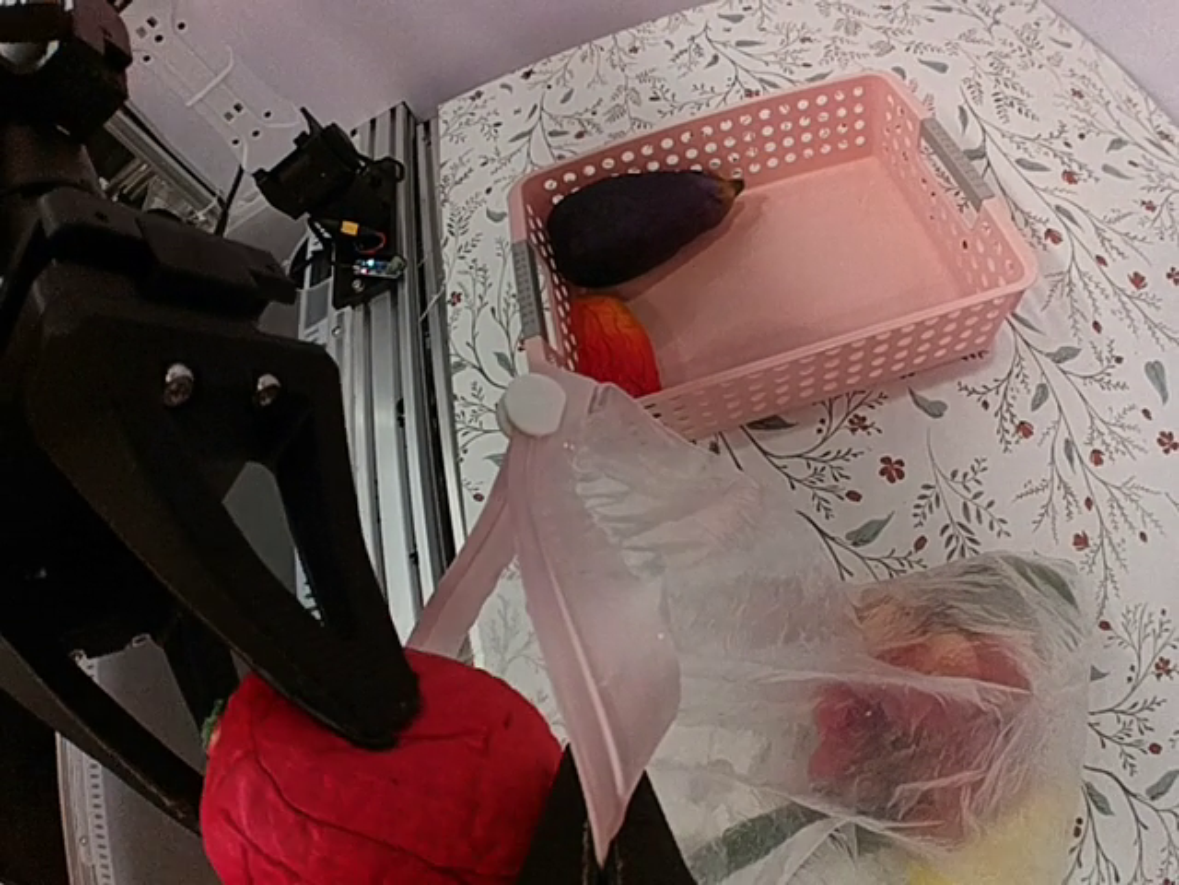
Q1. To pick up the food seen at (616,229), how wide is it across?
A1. 6.3cm.

